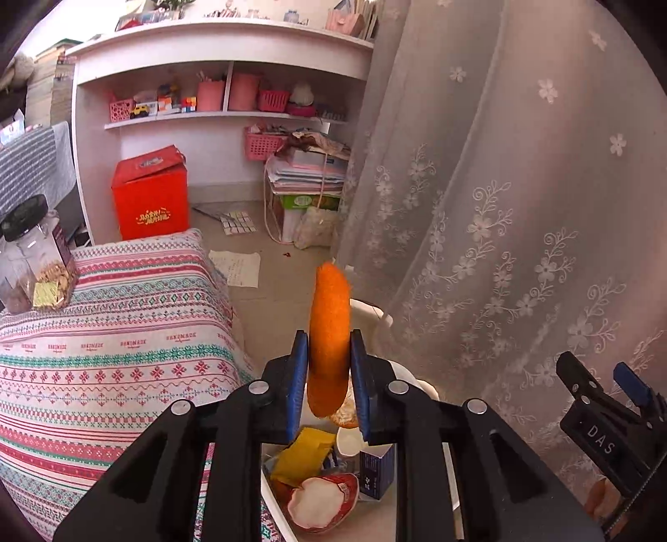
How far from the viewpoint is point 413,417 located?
62mm

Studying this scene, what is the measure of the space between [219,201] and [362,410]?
1.220 m

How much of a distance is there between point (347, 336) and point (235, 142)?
1.131 meters

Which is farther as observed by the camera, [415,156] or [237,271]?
[237,271]

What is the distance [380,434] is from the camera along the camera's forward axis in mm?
64

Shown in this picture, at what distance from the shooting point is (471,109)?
1.149 ft

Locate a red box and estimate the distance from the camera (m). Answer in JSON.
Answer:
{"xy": [150, 200], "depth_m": 0.634}

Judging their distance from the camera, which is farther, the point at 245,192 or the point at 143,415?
the point at 245,192

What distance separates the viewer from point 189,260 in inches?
15.26

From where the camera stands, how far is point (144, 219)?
658 millimetres

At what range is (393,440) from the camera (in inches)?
2.54

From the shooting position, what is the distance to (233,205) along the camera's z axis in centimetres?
109.4

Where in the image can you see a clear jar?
[38,258]

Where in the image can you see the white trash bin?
(421,383)

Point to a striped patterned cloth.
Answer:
(104, 346)

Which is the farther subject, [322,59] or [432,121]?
[322,59]

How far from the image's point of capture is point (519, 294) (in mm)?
347

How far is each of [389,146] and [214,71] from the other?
2.374 ft

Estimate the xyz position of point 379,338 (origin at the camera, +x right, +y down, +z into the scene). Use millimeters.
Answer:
(120, 147, 583)

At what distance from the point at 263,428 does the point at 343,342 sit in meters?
0.053

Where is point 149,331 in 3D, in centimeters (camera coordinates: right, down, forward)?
(-23.3, 7.2, 27.1)
